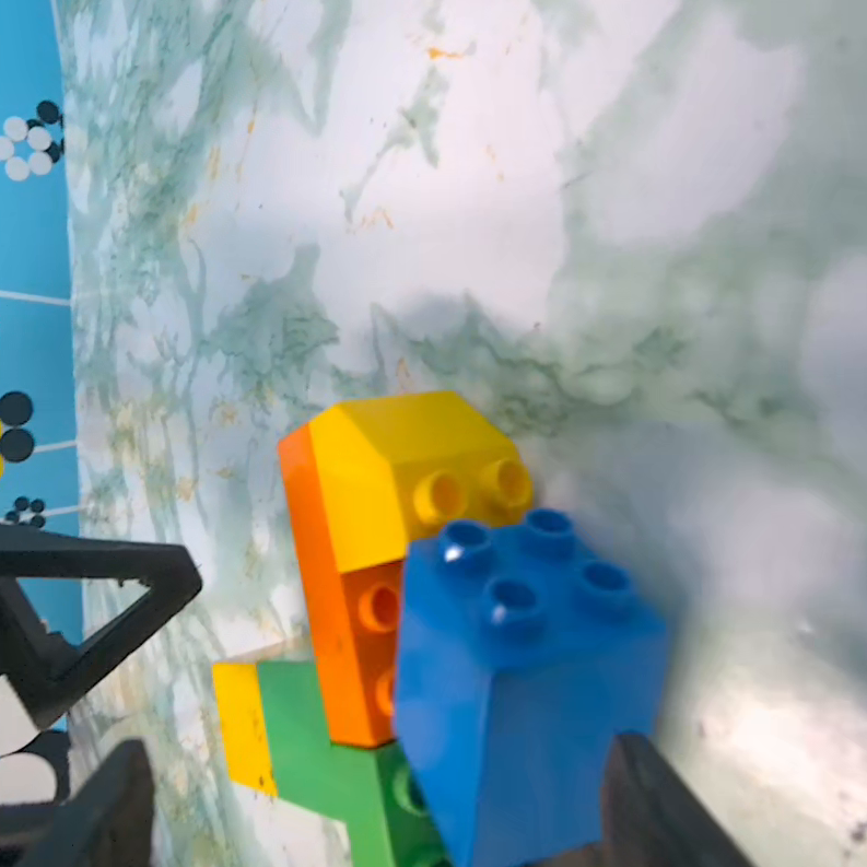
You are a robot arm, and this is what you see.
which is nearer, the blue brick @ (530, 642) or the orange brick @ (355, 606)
The blue brick.

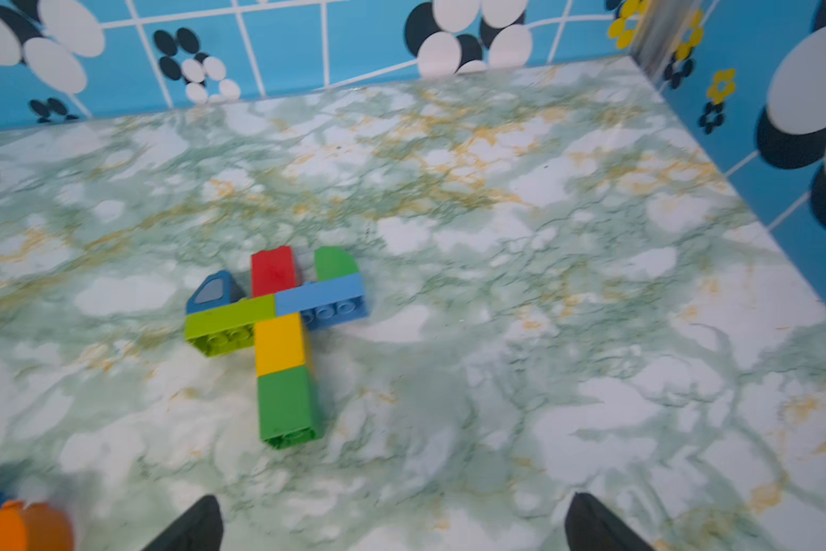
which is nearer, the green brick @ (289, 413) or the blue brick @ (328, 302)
The green brick.

